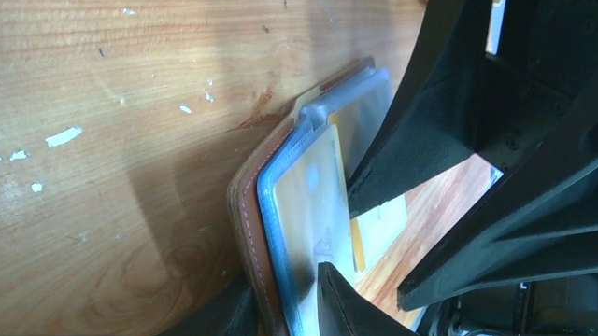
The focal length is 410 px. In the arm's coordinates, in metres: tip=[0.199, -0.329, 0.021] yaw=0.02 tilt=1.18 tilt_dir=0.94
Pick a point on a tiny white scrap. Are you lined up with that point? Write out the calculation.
Tiny white scrap: pixel (64, 137)
Where the gripper would land if lowered straight down: (292, 268)
Error right in the image ≈ -0.074 m
Error up in the image ≈ 0.039 m
Image right, in the arm's axes = (cos(yaw), sin(yaw)) = (cos(0.02), sin(0.02)) = (1.000, 0.020)
Image up, in the arm's axes = (-sin(yaw), cos(yaw)) = (-0.020, 1.000)
Move = error right * image right + error up * image up = -0.074 * (1.000, 0.020) + 0.039 * (-0.020, 1.000) = (-0.075, 0.038) m
Target = tip + move = (0.199, -0.329) + (-0.075, 0.038) = (0.124, -0.291) m
Length of the move = sqrt((-0.075)^2 + 0.038^2) = 0.084 m
Lined up (within 0.02 m)? 0.084 >= 0.02, so no
